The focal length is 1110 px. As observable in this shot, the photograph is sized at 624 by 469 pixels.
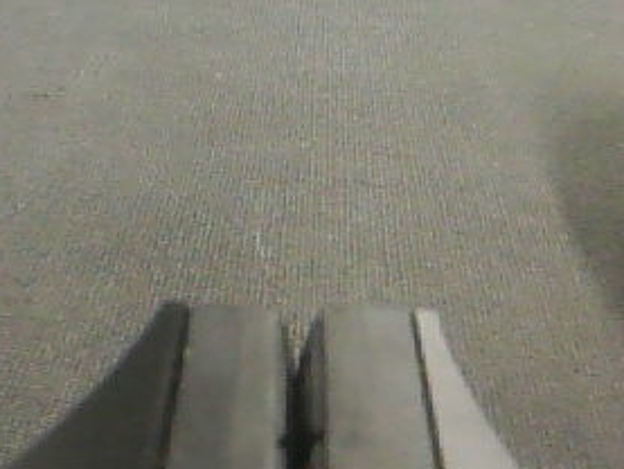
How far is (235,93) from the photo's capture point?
556 millimetres

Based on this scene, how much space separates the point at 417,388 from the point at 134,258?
31.2cm

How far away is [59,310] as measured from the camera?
1.216 ft

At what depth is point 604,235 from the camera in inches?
17.82

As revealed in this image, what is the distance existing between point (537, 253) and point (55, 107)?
23.7 cm

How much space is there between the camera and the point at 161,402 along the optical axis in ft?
0.303

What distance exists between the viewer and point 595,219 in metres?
0.465

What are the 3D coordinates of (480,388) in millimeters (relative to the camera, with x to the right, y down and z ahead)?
(53, 48, 356)

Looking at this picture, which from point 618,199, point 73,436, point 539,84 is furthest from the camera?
point 539,84

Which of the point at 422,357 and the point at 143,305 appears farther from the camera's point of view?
the point at 143,305

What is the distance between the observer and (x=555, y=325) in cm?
39.3

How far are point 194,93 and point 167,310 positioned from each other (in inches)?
17.77

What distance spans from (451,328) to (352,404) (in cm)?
29.4

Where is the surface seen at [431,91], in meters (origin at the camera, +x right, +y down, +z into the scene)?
(0.063, -0.075, 0.579)

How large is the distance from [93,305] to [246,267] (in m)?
0.061

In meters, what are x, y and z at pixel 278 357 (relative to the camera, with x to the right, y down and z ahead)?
(-0.003, 0.011, 0.099)

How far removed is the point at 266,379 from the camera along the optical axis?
0.314 ft

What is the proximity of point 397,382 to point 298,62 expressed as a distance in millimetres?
513

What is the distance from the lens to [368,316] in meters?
0.109

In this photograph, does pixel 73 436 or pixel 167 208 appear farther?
pixel 167 208

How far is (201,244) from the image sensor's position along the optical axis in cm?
41.7

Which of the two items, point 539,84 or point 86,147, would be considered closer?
point 86,147

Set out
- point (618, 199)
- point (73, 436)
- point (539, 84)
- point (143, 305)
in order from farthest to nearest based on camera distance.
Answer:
point (539, 84)
point (618, 199)
point (143, 305)
point (73, 436)
